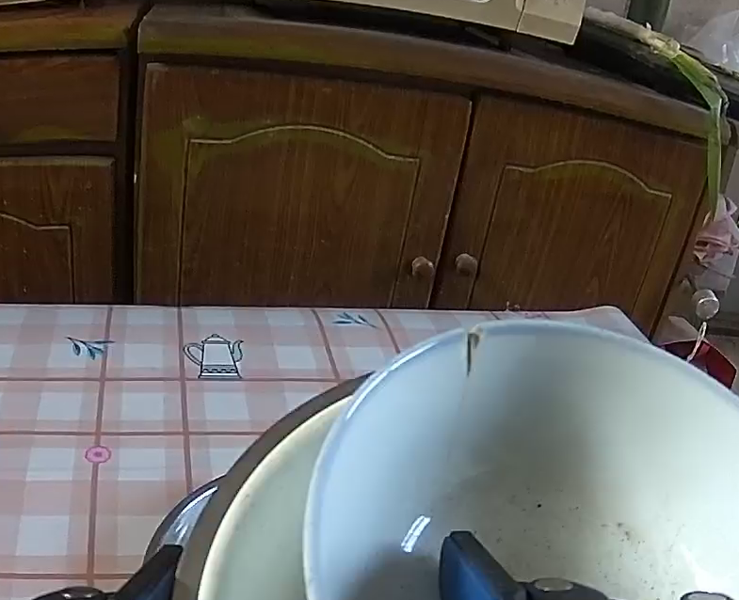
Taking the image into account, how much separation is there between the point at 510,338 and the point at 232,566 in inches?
3.05

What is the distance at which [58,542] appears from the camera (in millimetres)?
365

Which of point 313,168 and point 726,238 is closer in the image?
point 313,168

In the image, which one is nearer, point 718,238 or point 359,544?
point 359,544

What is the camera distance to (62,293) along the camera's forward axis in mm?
736

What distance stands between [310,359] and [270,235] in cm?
22.3

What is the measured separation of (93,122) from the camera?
660mm

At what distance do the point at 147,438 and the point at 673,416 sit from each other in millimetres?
385

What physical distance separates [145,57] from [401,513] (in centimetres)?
61.3

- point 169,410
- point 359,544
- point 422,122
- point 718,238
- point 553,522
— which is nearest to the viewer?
point 359,544

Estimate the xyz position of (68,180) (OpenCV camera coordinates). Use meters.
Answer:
(-0.309, -0.132, 0.677)

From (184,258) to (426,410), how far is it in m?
0.64

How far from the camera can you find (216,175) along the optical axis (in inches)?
27.98

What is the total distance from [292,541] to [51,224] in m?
0.68

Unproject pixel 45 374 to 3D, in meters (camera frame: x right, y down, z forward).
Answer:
(-0.247, 0.053, 0.495)

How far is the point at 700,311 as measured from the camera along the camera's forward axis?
34.44 inches

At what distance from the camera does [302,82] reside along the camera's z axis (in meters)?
0.68

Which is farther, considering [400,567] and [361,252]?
[361,252]

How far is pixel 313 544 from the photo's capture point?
10.0 centimetres

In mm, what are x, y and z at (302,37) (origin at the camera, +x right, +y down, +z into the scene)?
(-62, -262, 660)

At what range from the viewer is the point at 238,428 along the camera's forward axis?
48.3 cm

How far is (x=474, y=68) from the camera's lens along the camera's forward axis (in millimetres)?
711

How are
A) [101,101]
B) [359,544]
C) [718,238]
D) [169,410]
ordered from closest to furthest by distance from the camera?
1. [359,544]
2. [169,410]
3. [101,101]
4. [718,238]
